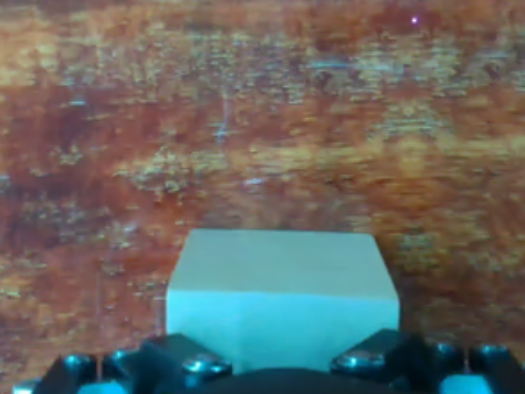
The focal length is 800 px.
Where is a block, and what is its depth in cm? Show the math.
Location: (302, 307)
Edge pixels: (166, 299), (398, 304)
Size in pixels = √((398 - 166)² + (304 - 299)²) = 232 px
Actual size ≈ 5.0 cm
Distance from the camera = focal length × actual size / size in pixels = 800 × 5.0 / 232 = 17.2 cm
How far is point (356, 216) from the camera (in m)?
0.26
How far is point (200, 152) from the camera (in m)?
0.26
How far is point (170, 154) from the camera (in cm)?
25.7
